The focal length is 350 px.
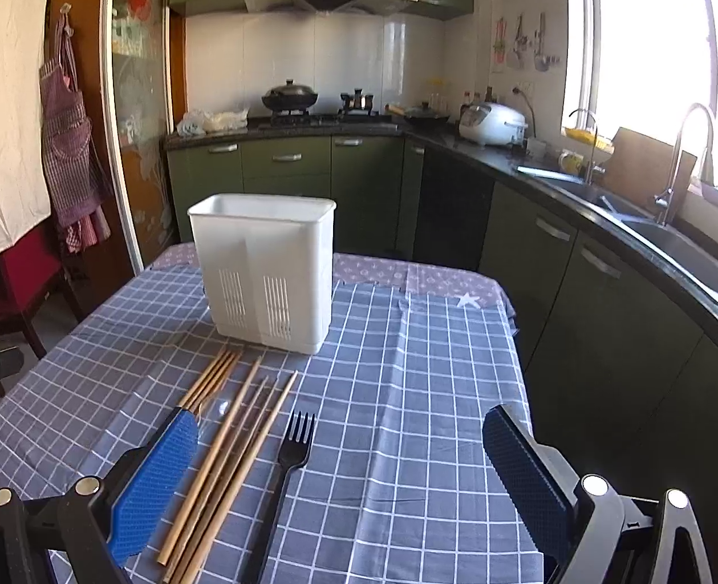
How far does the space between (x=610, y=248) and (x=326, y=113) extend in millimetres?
1962

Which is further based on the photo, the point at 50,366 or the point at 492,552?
the point at 50,366

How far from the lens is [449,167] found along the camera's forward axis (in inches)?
52.62

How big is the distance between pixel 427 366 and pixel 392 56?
2295 mm

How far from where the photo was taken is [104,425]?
266 millimetres

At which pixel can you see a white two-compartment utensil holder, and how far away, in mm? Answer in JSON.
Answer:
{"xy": [268, 273], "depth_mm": 328}

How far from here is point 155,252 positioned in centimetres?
148.2

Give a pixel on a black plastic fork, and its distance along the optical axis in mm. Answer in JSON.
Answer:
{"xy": [279, 493], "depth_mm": 236}

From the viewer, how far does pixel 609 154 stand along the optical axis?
103.1 cm

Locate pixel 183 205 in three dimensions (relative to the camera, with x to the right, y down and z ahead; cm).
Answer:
(-94.4, -48.5, 171.1)

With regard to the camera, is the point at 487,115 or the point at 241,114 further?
the point at 241,114

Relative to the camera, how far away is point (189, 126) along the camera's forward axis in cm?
166.4

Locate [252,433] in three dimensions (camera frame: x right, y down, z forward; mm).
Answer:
(-93, 124, 282)

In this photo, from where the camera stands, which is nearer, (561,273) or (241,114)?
(561,273)

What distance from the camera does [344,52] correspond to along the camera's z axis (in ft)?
6.213

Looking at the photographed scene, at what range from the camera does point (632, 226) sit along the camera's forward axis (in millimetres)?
720

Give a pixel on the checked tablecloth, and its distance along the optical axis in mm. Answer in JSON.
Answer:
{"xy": [425, 396], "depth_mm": 336}

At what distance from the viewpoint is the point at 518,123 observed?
1.429 m

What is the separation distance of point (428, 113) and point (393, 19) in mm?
798

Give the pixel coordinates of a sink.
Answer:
(681, 248)

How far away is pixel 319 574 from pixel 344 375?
0.202 metres
